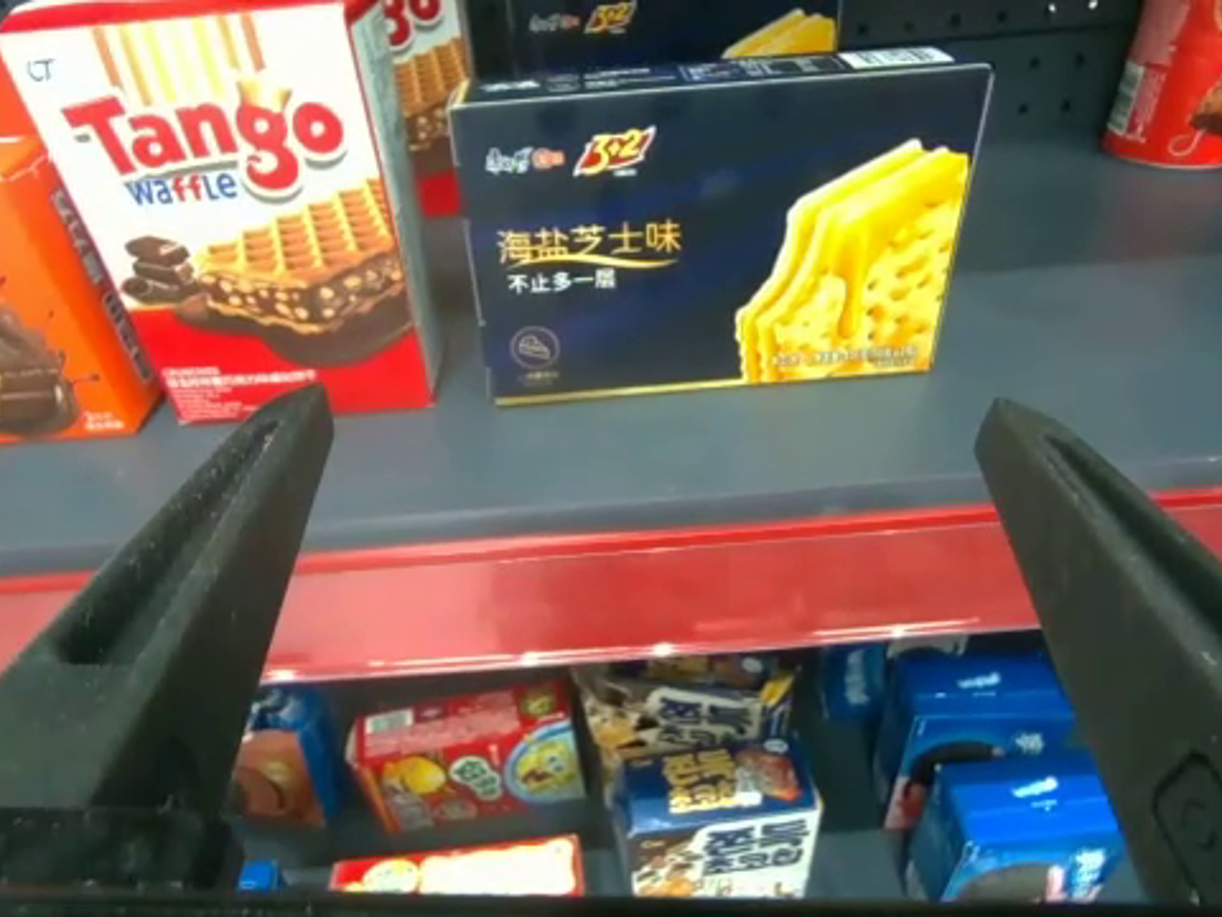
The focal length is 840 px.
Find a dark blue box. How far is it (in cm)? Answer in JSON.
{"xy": [721, 230], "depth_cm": 24.9}
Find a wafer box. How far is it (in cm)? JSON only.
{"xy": [212, 205], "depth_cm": 23.1}
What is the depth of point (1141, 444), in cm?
24.5
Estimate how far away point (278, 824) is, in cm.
57.1
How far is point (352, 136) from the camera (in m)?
0.222
